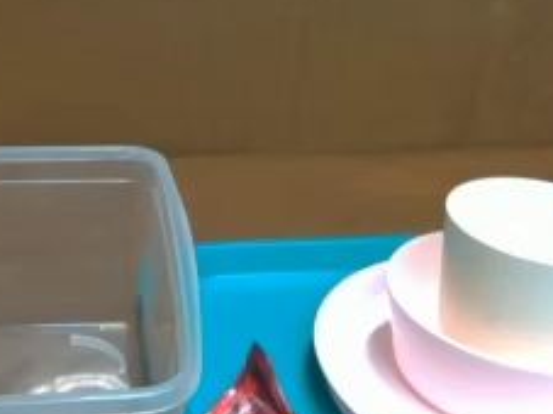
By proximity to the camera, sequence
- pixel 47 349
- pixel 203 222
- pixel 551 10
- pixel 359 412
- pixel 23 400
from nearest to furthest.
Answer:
pixel 23 400 < pixel 359 412 < pixel 47 349 < pixel 203 222 < pixel 551 10

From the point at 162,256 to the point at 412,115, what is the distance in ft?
1.24

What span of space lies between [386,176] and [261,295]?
0.20 meters

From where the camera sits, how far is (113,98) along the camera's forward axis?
59.0cm

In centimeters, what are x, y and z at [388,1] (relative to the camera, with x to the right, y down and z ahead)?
(7.8, -14.9, 60.6)

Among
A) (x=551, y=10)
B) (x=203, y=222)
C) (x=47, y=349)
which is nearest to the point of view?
(x=47, y=349)

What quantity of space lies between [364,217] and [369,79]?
13.6cm

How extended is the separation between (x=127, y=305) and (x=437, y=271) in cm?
15.5

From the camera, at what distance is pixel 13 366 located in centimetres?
36.9

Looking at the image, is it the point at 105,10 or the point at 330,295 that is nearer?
the point at 330,295

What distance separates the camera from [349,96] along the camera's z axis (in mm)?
632

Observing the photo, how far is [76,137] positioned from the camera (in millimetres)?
598

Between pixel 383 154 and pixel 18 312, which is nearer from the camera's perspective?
pixel 18 312

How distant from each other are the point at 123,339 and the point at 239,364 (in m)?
0.06

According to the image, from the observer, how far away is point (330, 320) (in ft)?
1.29

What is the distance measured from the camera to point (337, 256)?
1.557 feet

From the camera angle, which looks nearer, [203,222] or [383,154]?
[203,222]

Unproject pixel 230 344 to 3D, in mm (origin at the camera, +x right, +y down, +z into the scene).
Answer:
(-24, 70, 400)

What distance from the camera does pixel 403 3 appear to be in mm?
608

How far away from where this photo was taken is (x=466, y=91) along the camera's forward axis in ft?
2.14

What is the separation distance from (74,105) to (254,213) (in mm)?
165

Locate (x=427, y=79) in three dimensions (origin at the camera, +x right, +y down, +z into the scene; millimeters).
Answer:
(113, -97, 640)

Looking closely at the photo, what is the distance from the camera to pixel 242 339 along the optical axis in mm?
403
